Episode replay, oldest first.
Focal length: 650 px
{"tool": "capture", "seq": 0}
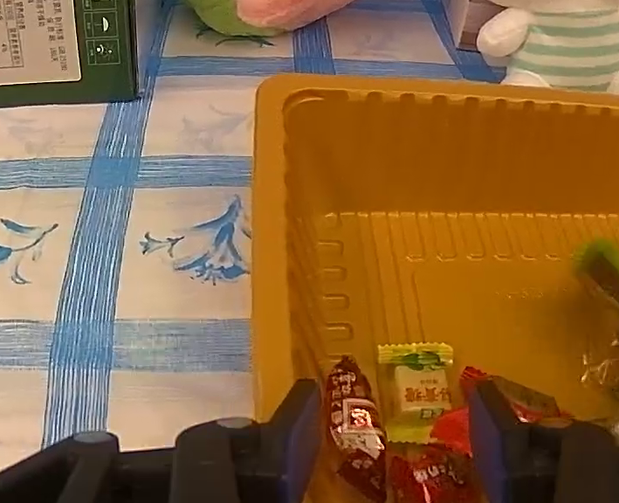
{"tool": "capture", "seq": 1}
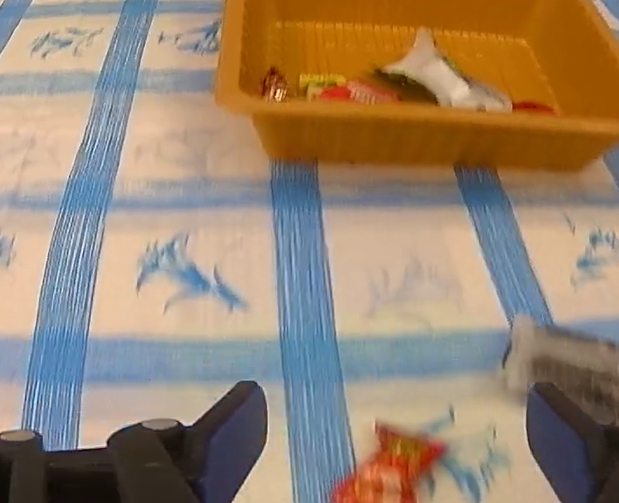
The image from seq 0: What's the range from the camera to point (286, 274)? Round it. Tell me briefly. It's about 22 cm away.
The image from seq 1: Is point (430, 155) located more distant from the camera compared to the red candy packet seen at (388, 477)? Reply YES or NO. YES.
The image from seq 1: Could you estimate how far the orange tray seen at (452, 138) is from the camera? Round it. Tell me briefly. Its depth is about 37 cm.
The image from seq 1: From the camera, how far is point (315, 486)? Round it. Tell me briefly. Point (315, 486) sits about 26 cm away.
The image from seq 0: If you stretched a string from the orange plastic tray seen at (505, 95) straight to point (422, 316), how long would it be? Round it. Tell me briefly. approx 11 cm
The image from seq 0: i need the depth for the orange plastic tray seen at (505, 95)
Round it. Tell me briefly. Estimated at 30 cm.
